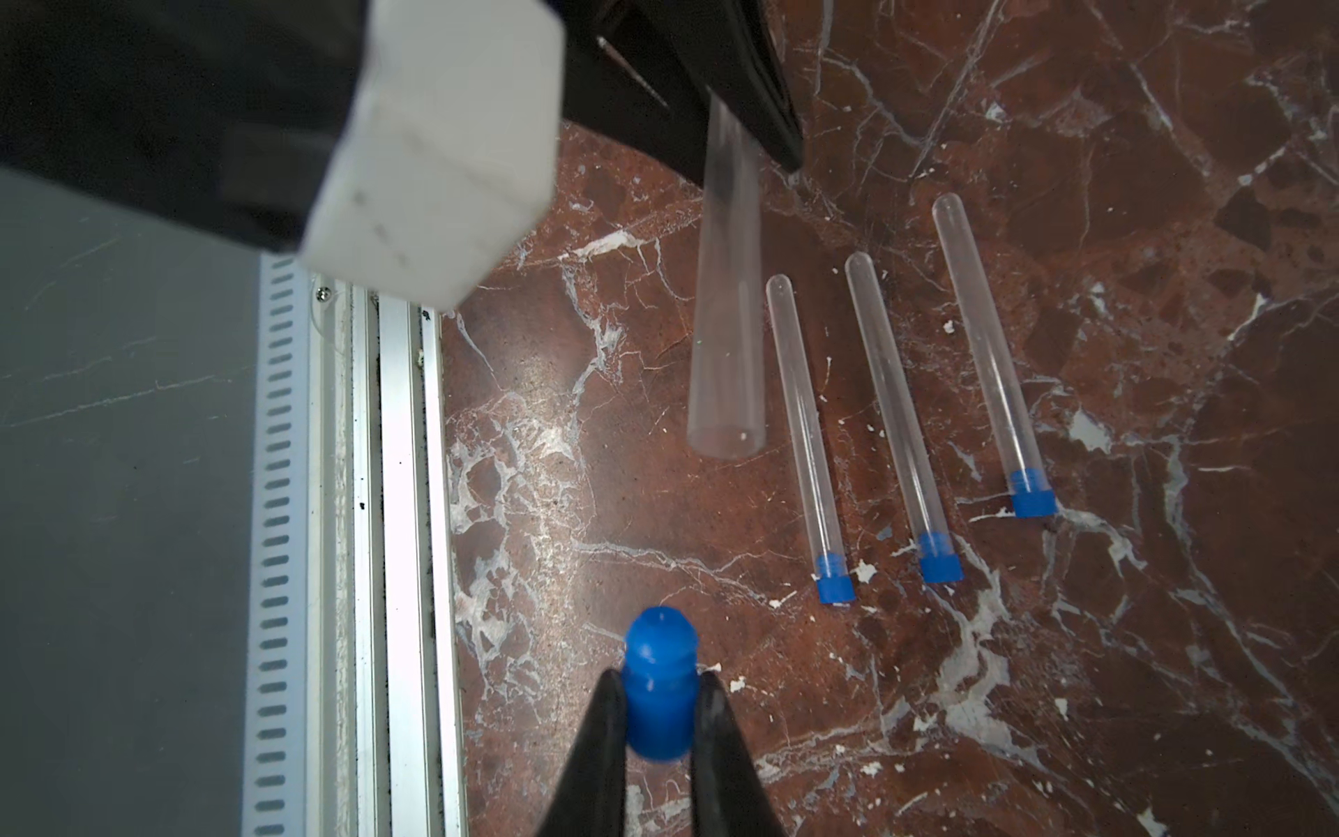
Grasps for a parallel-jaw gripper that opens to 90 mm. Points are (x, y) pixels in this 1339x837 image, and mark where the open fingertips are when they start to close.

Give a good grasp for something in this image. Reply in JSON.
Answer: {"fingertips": [[660, 343], [798, 347]]}

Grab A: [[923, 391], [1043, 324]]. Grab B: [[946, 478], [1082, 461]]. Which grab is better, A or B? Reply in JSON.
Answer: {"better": "A", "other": "off_balance"}

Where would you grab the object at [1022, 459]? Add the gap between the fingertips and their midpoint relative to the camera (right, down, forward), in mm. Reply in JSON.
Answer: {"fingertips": [[943, 354], [1018, 341]], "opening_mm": 36, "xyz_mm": [167, -35, 241]}

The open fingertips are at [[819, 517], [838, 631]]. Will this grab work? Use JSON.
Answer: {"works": false, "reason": "finger_hits_object"}

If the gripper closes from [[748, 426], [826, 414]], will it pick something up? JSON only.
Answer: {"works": false, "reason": "slips"}

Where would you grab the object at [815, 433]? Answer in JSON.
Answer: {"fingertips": [[778, 585], [880, 560]]}

